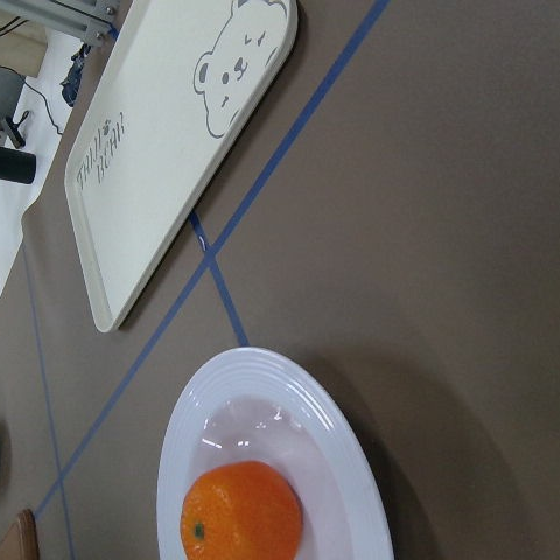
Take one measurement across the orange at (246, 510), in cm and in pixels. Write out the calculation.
Physical size ≈ 6.9 cm
Edges: (182, 510), (300, 510)
Apparent size = 300 − 182 = 118 px
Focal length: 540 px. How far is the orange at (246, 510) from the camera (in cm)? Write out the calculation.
Distance = focal length × physical size ÷ apparent size = 540 × 6.9 ÷ 118 = 31.6 cm
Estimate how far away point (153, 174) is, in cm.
51.5
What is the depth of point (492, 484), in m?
0.243
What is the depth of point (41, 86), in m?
1.242
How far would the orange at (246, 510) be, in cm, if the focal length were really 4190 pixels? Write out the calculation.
Distance = focal length × physical size ÷ apparent size = 4190 × 6.9 ÷ 118 = 245.0 cm
